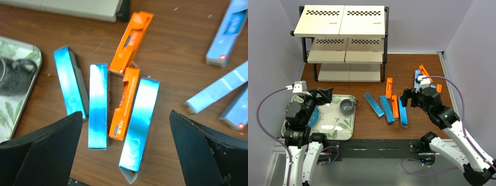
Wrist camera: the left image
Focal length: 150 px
- if the hand moves 7 centimeters straight ahead, does it still fall short of the orange box located at (x=124, y=104)
A) No
B) Yes
- B
- Which way is the orange box located at (x=124, y=104) from the fingertips, left or right, and how far? Give it in cm.
- left 0.5 centimeters
